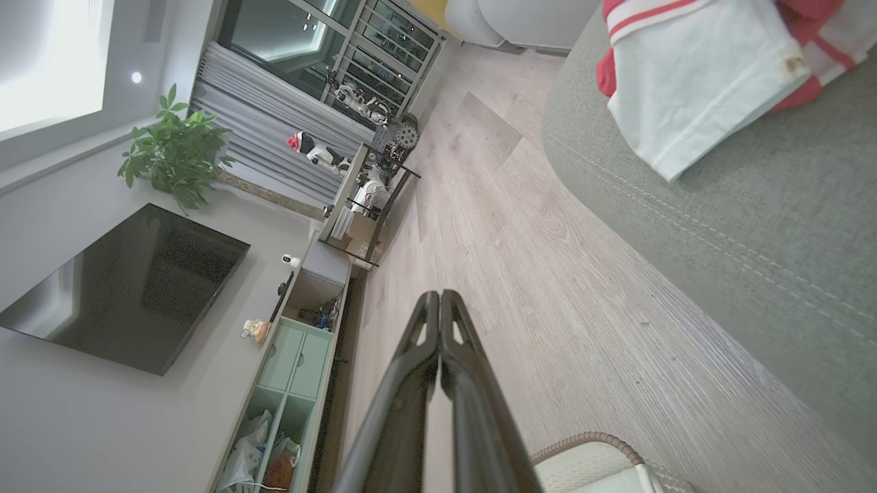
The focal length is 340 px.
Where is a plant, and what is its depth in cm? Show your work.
Position in the image: (175, 154)
Edge pixels: (141, 127), (213, 181)
Size in pixels = √((213 − 141)² + (181 − 127)²) = 90 px
True size ≈ 71.7 cm
Depth = focal length × true size / size in pixels = 340 × 71.7 / 90 = 270.9 cm
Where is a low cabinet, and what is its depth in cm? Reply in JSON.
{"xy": [288, 363], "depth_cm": 174.7}
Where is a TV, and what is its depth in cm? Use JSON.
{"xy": [117, 287], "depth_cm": 180.7}
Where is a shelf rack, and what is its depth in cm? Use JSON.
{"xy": [370, 192], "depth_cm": 310.1}
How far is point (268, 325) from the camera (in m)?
2.122
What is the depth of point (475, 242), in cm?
124.3
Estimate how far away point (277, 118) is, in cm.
350.7
